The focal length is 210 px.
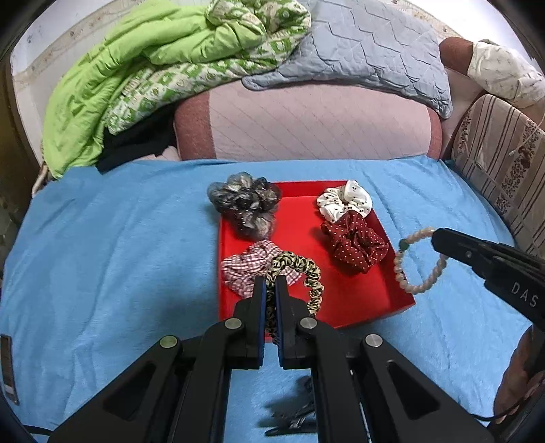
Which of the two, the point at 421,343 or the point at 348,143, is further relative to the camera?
the point at 348,143

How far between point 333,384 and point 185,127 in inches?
20.10

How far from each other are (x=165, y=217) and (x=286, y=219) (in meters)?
0.206

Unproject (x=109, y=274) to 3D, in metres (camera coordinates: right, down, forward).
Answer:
(-0.247, 0.072, 0.244)

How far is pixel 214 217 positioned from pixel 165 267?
11.4cm

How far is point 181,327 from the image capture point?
21.4 cm

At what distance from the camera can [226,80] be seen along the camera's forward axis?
37.0 centimetres

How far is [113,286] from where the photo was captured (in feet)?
0.767

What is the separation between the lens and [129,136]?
40.9 cm

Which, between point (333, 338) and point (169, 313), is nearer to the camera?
point (333, 338)

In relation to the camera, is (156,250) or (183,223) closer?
(156,250)

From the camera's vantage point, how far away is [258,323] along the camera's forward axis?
7.4 centimetres

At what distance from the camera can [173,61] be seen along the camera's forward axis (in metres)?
0.324

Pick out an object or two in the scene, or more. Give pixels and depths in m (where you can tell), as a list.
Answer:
- green quilt [153,68]: 0.344 m
- dark hair clip [293,416]
- red tray [358,296]: 0.248 m
- leopard-print scrunchie [309,274]

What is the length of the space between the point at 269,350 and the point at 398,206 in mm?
344

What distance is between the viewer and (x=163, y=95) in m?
0.347

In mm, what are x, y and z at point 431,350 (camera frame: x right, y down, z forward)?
(219, 169, 185)

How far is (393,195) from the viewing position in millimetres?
381
